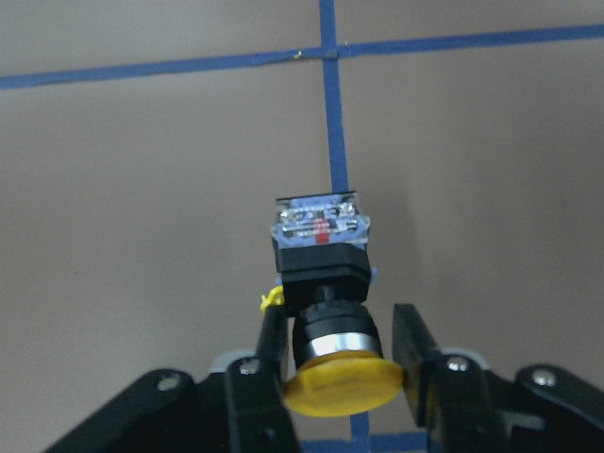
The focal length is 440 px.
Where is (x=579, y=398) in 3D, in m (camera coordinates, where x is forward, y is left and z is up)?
(0.097, -0.060, -0.038)

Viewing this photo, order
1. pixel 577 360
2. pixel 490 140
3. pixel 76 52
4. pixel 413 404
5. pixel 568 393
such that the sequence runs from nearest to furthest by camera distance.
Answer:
pixel 568 393 → pixel 413 404 → pixel 577 360 → pixel 490 140 → pixel 76 52

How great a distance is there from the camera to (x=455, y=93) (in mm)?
271

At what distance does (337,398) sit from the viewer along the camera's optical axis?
136mm

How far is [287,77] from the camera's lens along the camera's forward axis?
0.278 meters

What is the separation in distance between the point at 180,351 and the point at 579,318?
8.71 inches

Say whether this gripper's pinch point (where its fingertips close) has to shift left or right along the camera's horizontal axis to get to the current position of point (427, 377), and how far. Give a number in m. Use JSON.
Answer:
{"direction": "right", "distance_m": 0.019}

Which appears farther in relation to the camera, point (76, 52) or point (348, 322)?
point (76, 52)

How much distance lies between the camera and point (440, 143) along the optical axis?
0.265 metres

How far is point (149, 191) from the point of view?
0.874ft

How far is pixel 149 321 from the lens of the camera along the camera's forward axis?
25.0 centimetres

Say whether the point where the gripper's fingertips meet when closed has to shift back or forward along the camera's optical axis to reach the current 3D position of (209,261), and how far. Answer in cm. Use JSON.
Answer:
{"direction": "forward", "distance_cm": 9.7}

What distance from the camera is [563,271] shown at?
0.247 meters

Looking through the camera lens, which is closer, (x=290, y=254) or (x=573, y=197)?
(x=290, y=254)

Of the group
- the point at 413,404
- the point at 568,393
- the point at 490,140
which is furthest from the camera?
the point at 490,140

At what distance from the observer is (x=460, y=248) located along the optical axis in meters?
0.252

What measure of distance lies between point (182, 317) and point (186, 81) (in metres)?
0.147

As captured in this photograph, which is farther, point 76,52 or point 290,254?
point 76,52

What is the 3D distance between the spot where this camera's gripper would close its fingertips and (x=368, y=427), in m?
0.105

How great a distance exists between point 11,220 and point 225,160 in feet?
0.439

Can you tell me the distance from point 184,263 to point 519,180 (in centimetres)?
20.1

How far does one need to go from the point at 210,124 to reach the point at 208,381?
0.632 ft

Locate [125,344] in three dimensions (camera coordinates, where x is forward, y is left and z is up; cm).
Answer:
(24.8, 10.4, -6.8)

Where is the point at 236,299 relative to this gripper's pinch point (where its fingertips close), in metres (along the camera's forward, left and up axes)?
(0.092, 0.053, -0.004)

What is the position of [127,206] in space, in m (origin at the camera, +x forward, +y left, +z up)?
(0.265, 0.109, 0.011)

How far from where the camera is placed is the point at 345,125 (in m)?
0.270

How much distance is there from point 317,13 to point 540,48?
142 millimetres
